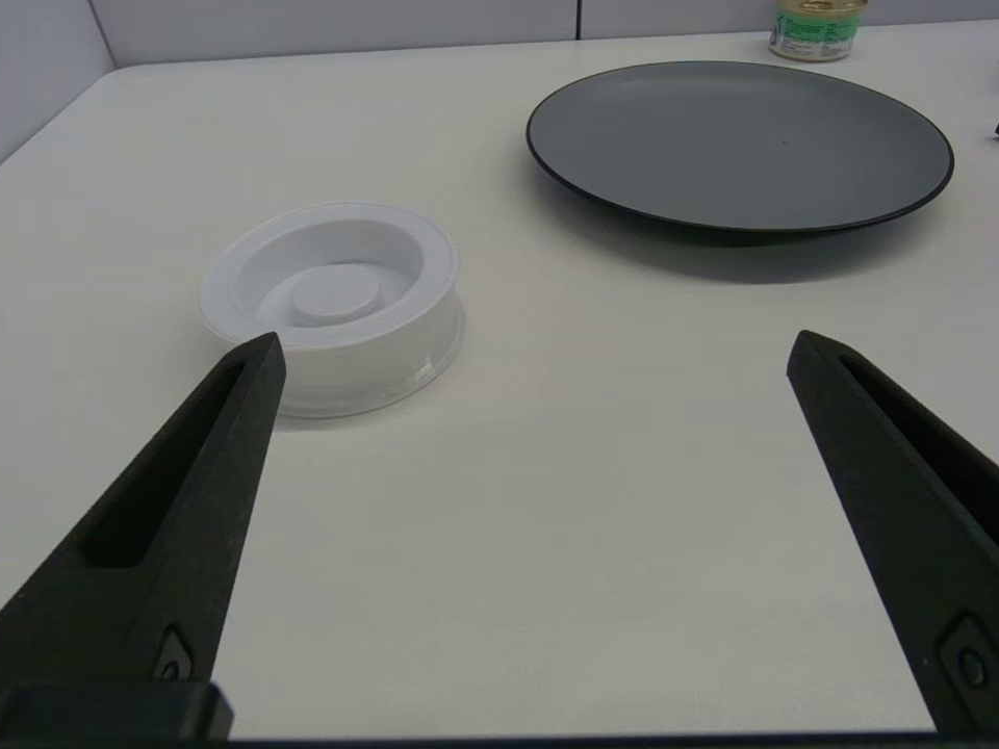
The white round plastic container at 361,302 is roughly 9.3 centimetres across.
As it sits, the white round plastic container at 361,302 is 3.2 centimetres tall.
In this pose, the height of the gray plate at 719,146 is 2.1 centimetres.
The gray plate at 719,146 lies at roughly 39.7 centimetres from the camera.
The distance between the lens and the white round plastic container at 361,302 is 27.5 centimetres.
